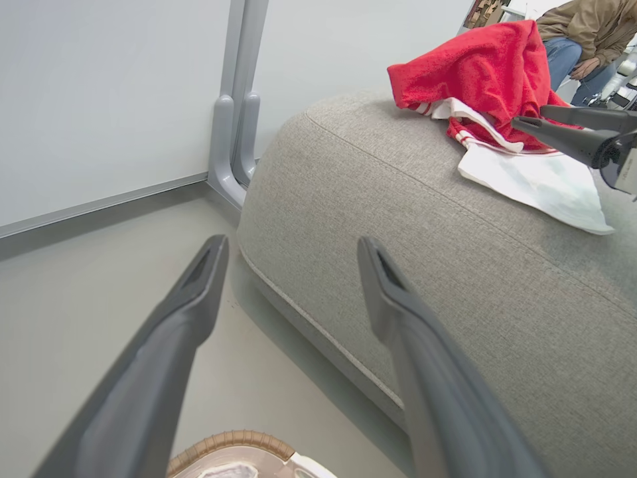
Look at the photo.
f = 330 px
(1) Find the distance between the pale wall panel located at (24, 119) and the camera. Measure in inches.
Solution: 13.6
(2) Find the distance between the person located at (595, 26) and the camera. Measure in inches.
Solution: 83.7
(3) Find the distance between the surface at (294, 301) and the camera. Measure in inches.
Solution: 16.6
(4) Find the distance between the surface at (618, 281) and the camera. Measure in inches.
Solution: 10.5
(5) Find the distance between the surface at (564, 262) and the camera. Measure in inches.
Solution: 10.8
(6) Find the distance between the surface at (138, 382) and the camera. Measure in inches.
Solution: 2.3
